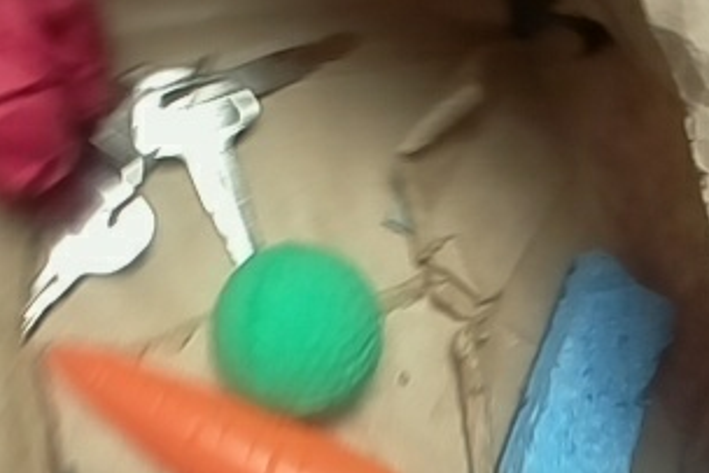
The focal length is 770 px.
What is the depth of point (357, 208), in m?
0.215
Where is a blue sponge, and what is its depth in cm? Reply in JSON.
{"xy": [591, 397], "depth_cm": 19.3}
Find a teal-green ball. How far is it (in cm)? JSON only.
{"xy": [297, 329], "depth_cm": 17.5}
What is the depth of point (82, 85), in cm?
18.6
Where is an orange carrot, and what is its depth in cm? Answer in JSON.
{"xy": [236, 457], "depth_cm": 18.2}
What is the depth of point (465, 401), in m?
0.206
